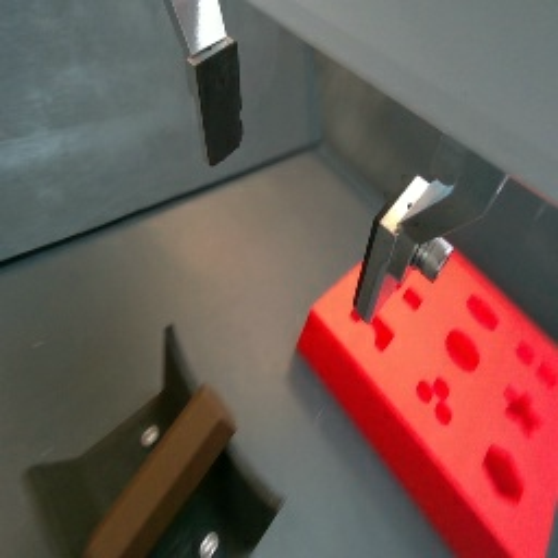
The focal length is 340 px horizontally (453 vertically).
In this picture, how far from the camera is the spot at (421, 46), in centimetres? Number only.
7.5
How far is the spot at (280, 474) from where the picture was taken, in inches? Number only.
11.3
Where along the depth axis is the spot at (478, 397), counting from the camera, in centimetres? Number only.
32.3
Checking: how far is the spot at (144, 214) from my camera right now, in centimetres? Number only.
40.2
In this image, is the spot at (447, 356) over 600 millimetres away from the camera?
no
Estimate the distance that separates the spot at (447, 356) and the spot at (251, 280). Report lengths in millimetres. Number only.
216
